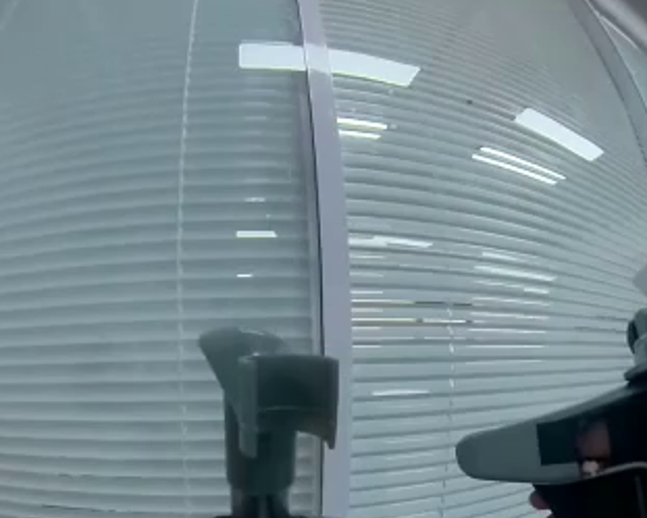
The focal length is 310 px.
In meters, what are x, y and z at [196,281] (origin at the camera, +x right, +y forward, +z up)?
(-0.135, 0.324, -0.020)

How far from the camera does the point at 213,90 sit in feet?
1.320

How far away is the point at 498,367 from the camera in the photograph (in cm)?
38.8

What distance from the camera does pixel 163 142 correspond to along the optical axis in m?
0.364

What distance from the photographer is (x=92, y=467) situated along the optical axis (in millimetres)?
231

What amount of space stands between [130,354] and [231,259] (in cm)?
15.4

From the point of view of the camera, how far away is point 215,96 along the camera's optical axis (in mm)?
400

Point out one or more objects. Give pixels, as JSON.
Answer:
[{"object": "dustpan handle", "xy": [267, 390]}]

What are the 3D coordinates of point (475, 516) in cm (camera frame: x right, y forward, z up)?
(22.6, 31.8, -32.5)

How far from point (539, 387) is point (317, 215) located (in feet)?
1.294

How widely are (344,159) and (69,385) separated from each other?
42.1 cm

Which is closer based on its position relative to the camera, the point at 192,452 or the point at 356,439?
the point at 192,452

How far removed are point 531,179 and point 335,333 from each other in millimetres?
428

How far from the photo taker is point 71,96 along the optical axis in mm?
357

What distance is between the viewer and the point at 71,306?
0.921ft

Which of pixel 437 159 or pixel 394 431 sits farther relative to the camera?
pixel 437 159

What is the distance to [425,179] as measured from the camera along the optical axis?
0.435 metres

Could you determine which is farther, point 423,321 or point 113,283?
point 423,321
